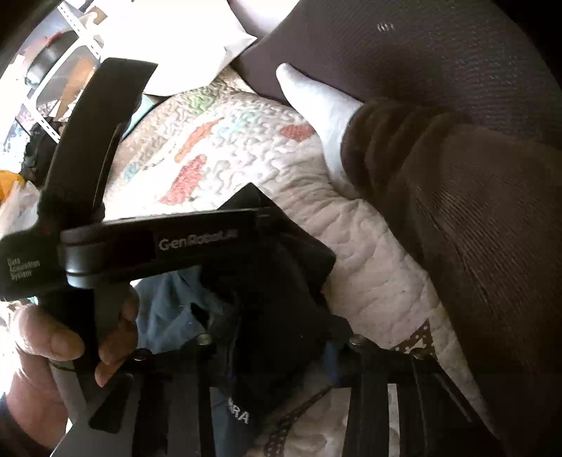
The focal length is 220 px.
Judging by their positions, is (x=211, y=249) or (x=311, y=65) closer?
(x=211, y=249)

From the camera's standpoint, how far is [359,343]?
0.249 ft

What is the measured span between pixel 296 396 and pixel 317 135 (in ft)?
0.881

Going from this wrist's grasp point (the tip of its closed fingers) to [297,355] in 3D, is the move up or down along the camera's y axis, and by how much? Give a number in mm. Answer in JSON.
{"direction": "down", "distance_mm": 22}

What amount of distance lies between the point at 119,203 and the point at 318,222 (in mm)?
479

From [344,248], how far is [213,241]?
0.314 feet

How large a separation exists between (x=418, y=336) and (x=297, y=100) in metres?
0.265

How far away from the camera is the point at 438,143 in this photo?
0.267 feet

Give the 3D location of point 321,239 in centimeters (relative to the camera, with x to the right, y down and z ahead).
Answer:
(3.2, -0.2, 15.7)

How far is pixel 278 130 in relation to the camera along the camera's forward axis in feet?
0.833

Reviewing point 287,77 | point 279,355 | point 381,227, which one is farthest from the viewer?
point 287,77

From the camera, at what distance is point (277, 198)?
19.8cm

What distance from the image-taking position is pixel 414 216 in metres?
0.097

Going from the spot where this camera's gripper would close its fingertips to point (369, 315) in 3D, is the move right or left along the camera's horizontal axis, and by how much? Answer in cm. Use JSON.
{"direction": "right", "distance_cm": 5.3}

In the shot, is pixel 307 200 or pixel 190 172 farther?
pixel 190 172

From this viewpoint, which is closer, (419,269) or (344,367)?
(344,367)

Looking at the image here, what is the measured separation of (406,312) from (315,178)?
0.499 ft

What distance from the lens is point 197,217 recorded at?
7.6cm

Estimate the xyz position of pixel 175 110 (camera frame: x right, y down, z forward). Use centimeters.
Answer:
(-26.2, -33.7, 43.2)

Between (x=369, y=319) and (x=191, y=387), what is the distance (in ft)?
0.333

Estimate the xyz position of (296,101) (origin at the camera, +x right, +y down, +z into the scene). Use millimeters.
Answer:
(23, -173, 224)

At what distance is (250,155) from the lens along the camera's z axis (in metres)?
0.241

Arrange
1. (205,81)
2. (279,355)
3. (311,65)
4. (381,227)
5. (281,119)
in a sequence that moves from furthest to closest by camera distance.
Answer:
1. (205,81)
2. (281,119)
3. (311,65)
4. (381,227)
5. (279,355)

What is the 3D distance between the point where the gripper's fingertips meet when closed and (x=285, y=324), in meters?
0.026

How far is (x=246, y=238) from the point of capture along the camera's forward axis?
92 mm

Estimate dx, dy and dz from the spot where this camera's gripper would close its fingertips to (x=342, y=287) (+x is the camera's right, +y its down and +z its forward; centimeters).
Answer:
(4.0, -0.8, 0.2)

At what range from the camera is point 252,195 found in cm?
15.6
